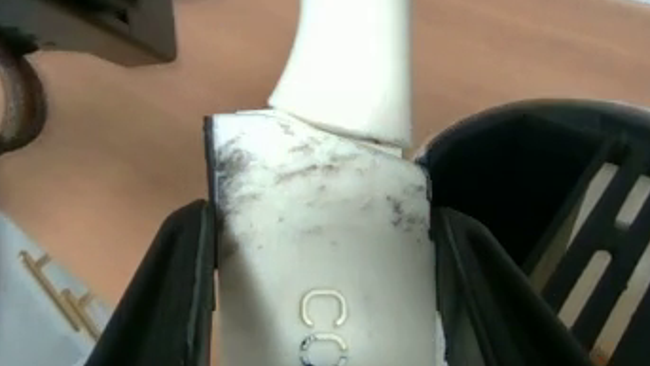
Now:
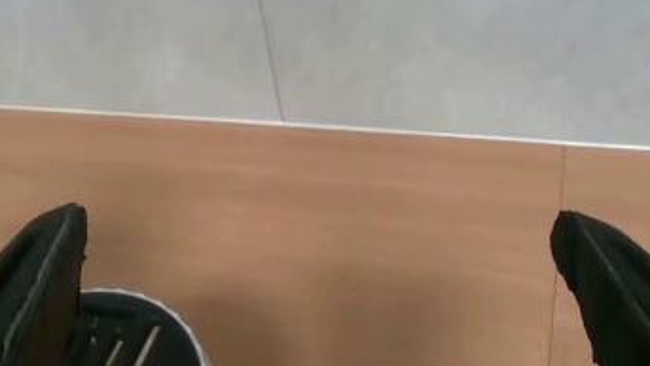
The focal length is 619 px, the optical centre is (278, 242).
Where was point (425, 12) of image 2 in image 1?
out of view
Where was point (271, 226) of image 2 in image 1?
hidden
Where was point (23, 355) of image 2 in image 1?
on the gripper
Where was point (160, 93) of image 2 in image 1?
out of view
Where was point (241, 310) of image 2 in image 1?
hidden
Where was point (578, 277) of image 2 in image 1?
on the gripper
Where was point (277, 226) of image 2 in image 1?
hidden
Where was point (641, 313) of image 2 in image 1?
on the gripper
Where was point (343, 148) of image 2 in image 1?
out of view
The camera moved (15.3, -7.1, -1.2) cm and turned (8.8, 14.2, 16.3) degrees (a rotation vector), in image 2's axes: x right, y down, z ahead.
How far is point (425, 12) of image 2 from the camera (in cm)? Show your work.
Same point in image 1: out of view, so can't triangulate
Estimated depth ~ 58.4 cm
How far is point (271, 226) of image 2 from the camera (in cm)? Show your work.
Same point in image 1: hidden, so can't triangulate
Estimated depth ~ 65.6 cm
